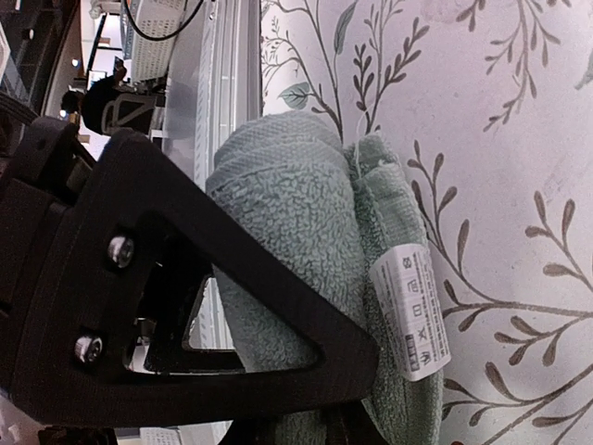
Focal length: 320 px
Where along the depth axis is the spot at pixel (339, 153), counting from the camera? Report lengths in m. 0.085m
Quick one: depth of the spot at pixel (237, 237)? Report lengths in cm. 6.5cm
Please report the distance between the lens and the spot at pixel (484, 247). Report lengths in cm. 7.1cm
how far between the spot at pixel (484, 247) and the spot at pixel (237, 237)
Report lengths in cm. 6.0cm
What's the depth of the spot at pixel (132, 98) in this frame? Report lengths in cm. 198.6cm
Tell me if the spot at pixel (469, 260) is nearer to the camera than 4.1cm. No
